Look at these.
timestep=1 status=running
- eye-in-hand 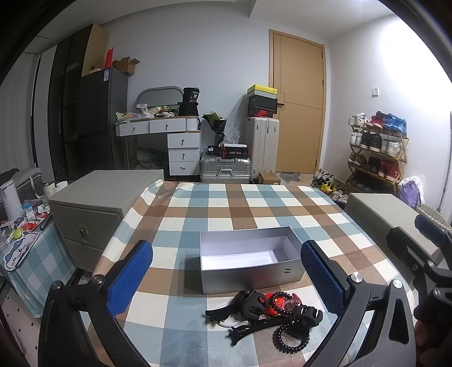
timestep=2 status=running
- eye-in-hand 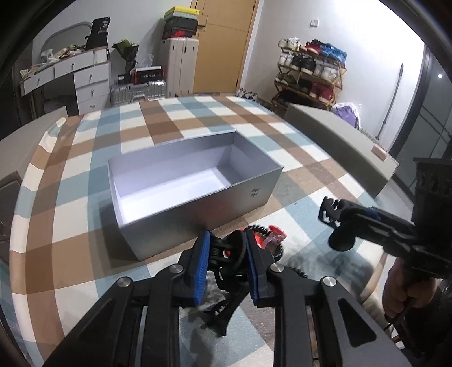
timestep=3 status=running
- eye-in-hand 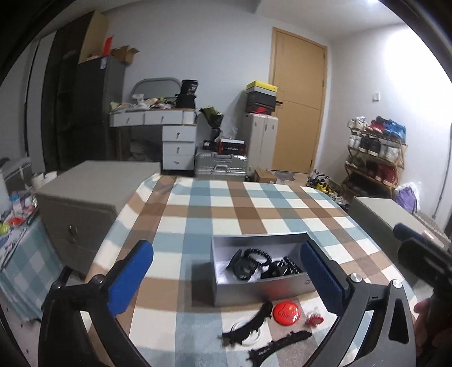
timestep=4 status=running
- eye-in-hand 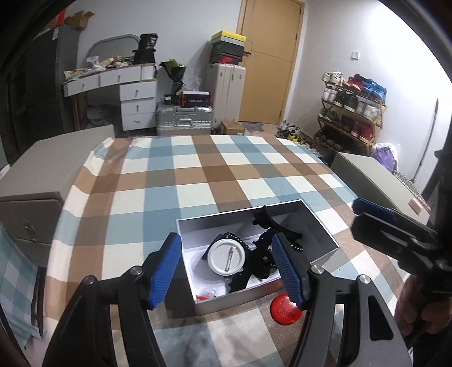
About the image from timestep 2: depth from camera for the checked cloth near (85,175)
0.215 m
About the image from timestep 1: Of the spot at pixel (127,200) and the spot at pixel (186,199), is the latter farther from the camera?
Yes
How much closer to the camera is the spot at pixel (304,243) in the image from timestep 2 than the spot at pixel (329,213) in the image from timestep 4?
0.127 m
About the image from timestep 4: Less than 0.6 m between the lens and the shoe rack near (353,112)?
No
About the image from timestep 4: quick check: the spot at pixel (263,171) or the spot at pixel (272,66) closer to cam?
The spot at pixel (263,171)
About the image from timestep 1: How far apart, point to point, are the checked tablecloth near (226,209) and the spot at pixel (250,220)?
0.090 m
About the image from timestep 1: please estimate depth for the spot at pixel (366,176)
1.365 m
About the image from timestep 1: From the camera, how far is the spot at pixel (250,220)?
0.474 m
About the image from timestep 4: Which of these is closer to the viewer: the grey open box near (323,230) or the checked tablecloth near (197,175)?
The grey open box
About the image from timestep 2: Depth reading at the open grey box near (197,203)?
0.148 m
